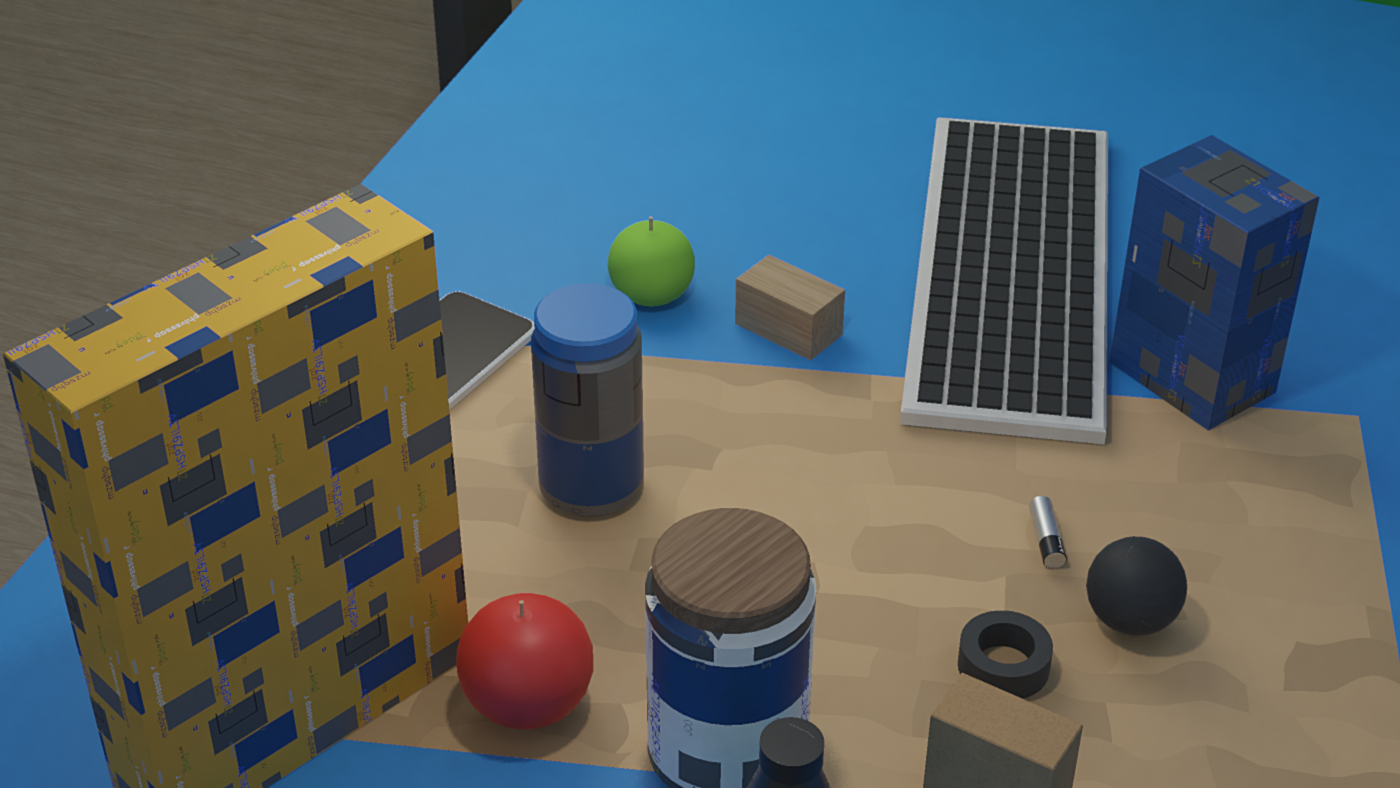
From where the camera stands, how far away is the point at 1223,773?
3.805 feet

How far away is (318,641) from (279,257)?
0.717ft

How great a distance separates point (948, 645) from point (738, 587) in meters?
0.216

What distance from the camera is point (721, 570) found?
1072 millimetres

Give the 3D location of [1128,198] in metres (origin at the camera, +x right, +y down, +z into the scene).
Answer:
(0.316, -0.144, 1.589)

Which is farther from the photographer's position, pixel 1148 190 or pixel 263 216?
pixel 263 216

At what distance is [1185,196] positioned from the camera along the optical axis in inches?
51.79

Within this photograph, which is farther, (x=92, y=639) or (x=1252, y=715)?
(x=1252, y=715)

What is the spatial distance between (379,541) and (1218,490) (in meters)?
0.536

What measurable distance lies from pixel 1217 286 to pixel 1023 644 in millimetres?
267

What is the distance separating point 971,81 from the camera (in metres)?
1.718

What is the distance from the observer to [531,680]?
1139mm

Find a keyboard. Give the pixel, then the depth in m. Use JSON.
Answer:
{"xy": [1012, 284], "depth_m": 1.481}

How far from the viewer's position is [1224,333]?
4.377ft

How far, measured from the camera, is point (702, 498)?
133.0 cm

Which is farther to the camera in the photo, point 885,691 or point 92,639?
point 885,691

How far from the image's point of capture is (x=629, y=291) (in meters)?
1.459

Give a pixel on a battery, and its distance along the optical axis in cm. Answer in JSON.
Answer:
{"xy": [1047, 532], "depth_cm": 128.7}

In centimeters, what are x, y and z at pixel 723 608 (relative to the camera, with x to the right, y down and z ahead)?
(1.1, 10.5, 105.1)
